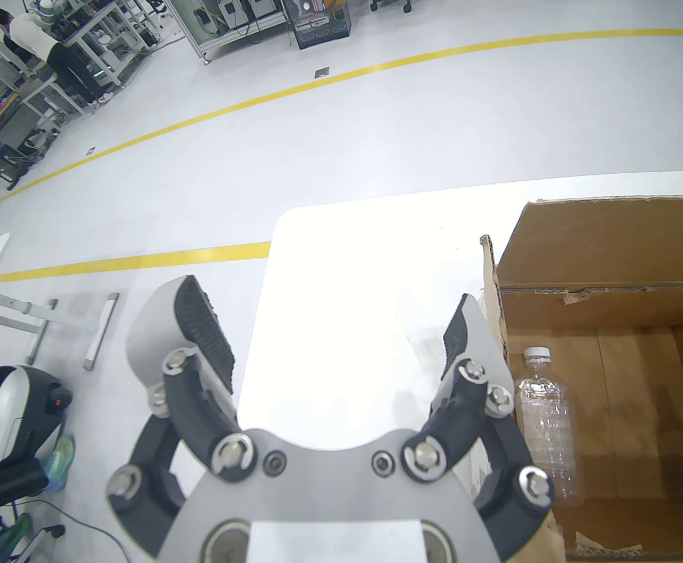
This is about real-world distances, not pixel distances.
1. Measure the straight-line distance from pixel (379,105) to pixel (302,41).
1.27 meters.
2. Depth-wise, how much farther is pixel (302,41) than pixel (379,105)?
0.54 meters.
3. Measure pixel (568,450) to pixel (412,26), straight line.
2.83 meters.
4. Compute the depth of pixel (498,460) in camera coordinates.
0.08 meters.
